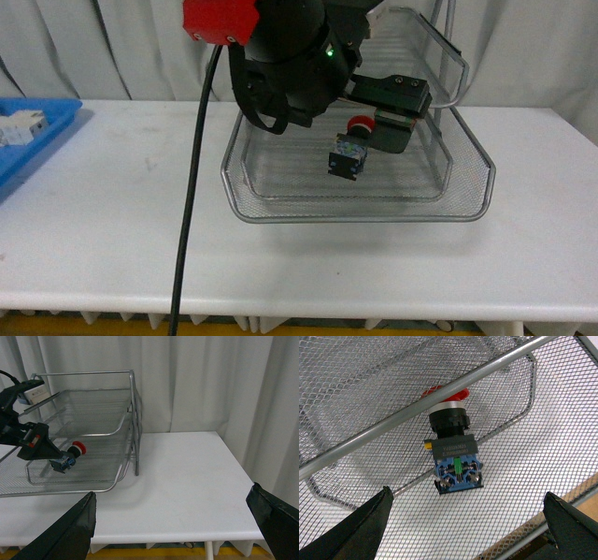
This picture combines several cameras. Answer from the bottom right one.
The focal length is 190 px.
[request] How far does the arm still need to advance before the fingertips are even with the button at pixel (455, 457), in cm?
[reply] around 4.0cm
